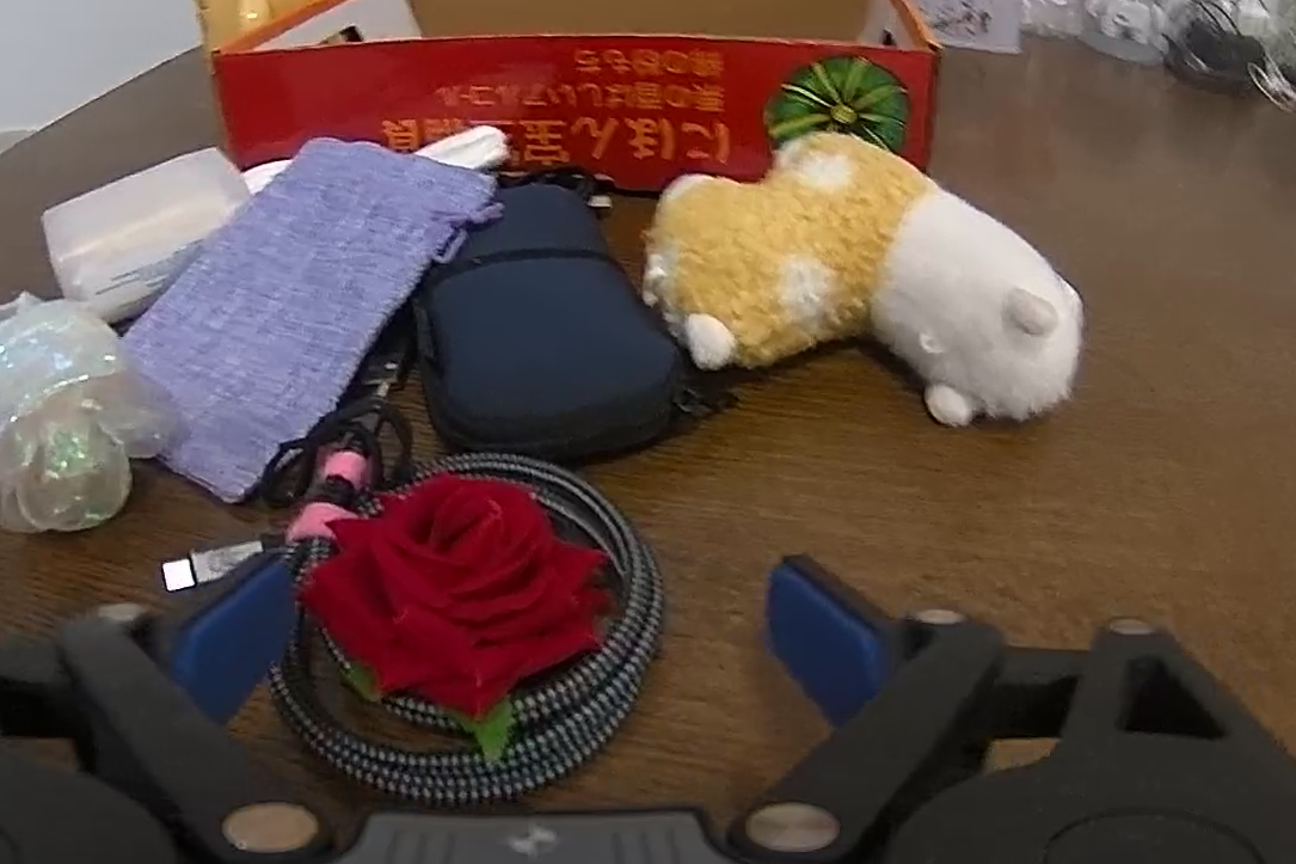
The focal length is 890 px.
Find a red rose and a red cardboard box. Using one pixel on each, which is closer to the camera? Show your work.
Red rose: at (458, 592), depth: about 16.9 cm
Red cardboard box: at (637, 74), depth: about 34.8 cm
Depths: 16.9 < 34.8
Closer to the camera: red rose
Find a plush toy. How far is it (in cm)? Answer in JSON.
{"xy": [842, 241], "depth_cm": 25.1}
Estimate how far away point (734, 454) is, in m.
0.244
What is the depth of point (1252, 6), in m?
0.539
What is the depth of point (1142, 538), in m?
0.199
